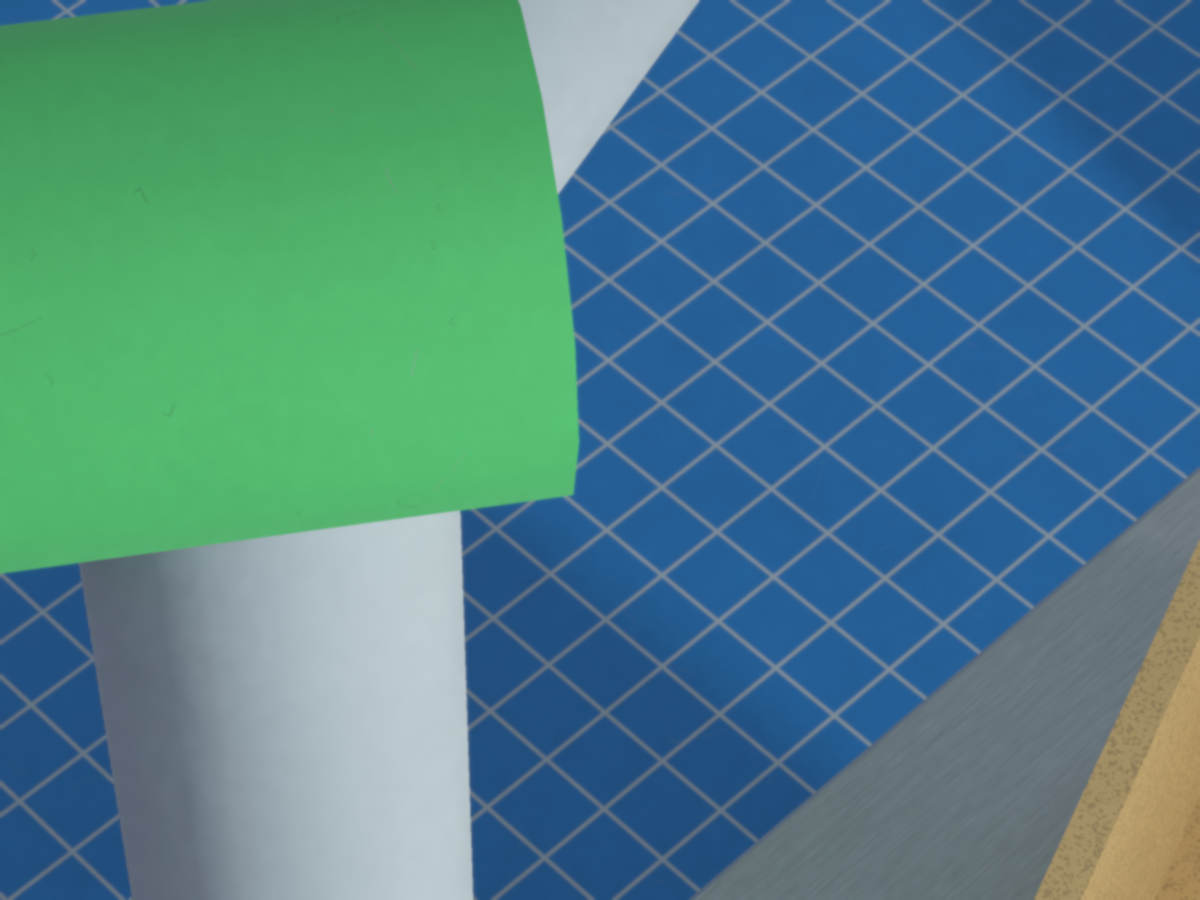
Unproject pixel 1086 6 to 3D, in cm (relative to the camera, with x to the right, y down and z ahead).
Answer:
(29.4, -26.8, 230.9)

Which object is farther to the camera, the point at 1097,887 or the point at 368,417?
the point at 1097,887

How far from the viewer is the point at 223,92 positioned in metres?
0.607

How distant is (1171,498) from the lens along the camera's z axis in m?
1.225

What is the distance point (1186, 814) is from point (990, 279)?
3.489 feet

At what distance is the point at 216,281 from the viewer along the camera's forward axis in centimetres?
59.8

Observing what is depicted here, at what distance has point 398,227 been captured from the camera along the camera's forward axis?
601mm

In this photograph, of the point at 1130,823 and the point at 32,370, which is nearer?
the point at 32,370

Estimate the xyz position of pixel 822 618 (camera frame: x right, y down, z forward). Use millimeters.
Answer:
(118, 89, 2022)

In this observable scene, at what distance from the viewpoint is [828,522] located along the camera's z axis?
206.2cm

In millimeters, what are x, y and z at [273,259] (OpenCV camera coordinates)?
(-51, -30, 598)

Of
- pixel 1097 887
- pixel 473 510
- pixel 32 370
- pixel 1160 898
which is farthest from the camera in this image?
pixel 473 510

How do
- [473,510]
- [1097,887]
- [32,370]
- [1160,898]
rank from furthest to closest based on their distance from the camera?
[473,510]
[1160,898]
[1097,887]
[32,370]

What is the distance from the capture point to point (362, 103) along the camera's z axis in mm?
606

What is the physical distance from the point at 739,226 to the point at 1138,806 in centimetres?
123.0

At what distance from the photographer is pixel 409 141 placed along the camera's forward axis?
60.4cm

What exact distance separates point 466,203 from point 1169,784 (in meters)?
0.494

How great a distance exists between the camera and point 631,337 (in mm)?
2142

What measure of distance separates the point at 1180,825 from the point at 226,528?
556 mm

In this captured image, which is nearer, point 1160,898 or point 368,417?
point 368,417

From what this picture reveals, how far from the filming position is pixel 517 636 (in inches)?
79.24

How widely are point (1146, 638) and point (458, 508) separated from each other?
1.933ft

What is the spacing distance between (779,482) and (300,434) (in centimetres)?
147.6
